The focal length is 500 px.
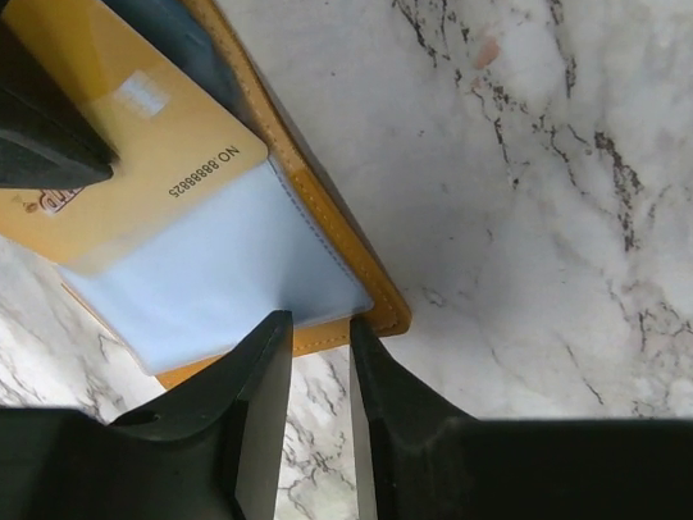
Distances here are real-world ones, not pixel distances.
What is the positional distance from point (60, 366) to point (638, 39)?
23.9 cm

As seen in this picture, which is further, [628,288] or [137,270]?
[137,270]

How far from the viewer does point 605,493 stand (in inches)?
1.18

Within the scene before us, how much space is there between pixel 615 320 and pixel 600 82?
6.2 centimetres

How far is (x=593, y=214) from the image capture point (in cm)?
11.2

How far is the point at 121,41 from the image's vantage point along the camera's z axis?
0.101m

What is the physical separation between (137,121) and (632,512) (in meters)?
0.115

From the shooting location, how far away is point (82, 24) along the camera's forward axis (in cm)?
9.8

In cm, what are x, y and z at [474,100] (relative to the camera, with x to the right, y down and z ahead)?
(2.6, -3.3, 10.4)

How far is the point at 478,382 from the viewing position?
15.5cm

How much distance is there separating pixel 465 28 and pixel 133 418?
0.295 feet

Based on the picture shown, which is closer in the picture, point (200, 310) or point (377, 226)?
point (377, 226)

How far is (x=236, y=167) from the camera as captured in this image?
0.397 feet

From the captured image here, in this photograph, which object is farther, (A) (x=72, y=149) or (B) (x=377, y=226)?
(B) (x=377, y=226)

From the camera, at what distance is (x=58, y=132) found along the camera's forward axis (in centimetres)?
10.2

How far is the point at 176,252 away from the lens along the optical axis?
5.61 inches

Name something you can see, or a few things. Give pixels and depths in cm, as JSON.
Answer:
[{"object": "gold card", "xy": [117, 147], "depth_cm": 11.8}, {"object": "orange card holder", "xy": [332, 224], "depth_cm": 12.8}]

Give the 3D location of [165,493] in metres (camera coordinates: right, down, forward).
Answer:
(-0.018, 0.024, 0.050)
